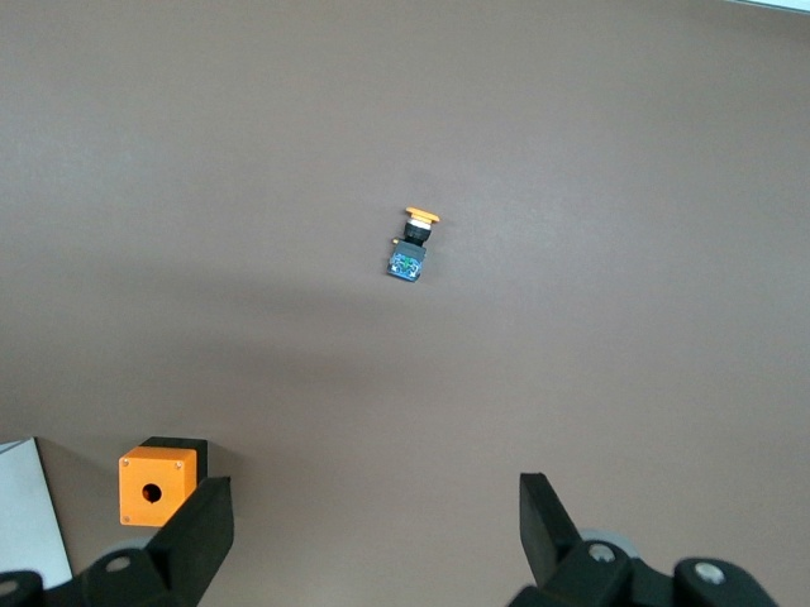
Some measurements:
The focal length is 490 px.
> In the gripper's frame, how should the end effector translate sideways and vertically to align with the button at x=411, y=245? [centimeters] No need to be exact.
right: 2 centimeters / up: 8 centimeters
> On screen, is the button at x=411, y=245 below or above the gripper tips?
above
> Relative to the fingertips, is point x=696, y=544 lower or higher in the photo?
lower
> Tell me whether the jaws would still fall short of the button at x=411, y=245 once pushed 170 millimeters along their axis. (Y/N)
Y
